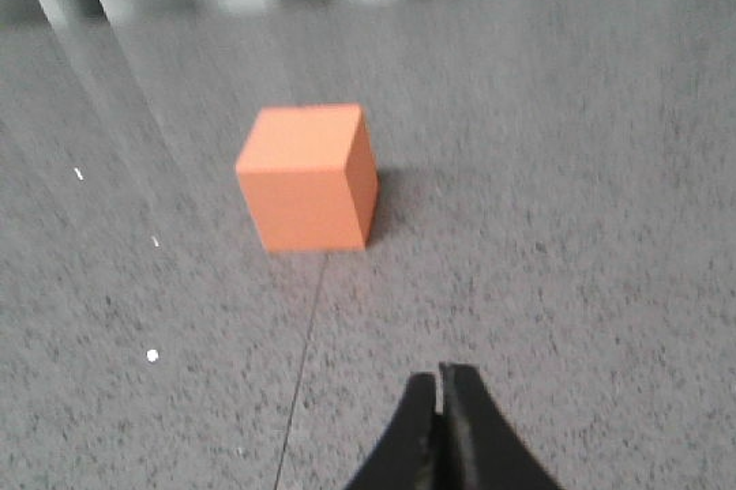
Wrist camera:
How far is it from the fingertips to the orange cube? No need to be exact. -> About 26 centimetres
